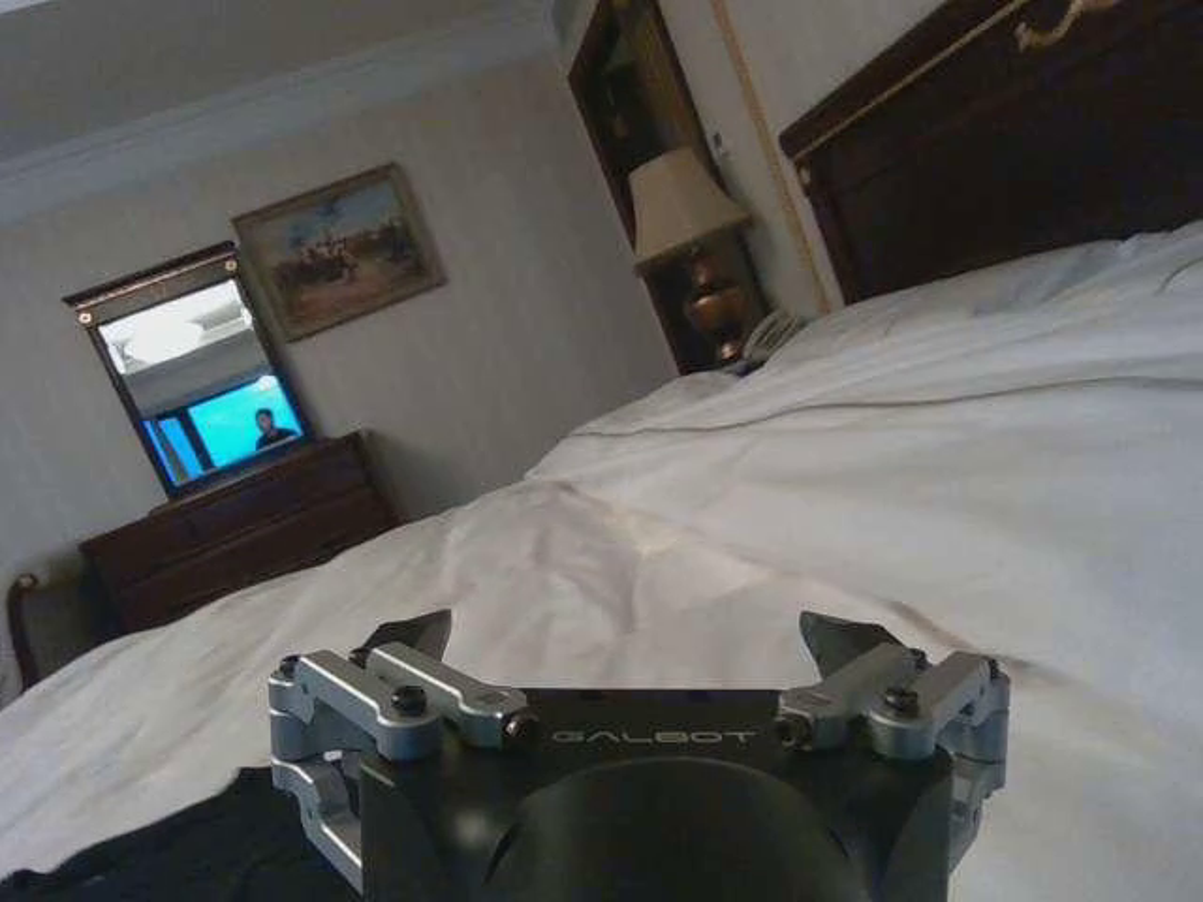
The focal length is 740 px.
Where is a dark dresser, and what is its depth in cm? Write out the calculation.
Position in the image: (277, 521)
Endpoints: (105, 591), (375, 478)
Size in the image = √((375 − 105)² + (591 − 478)²) = 293 px
Physical size ≈ 113.0 cm
Depth = focal length × physical size / size in the image = 740 × 113.0 / 293 = 285.4 cm
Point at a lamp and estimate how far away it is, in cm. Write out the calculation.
Position in the image: (683, 211)
Endpoints: (632, 173), (747, 302)
Size in the image = √((747 − 632)² + (302 − 173)²) = 173 px
Physical size ≈ 58.0 cm
Depth = focal length × physical size / size in the image = 740 × 58.0 / 173 = 248.1 cm
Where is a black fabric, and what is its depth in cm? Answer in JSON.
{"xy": [235, 846], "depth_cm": 50.5}
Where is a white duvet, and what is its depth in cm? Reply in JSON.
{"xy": [970, 474], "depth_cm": 40.9}
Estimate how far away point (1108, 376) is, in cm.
41.3
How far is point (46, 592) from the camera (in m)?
2.742
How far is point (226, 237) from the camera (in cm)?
336.0
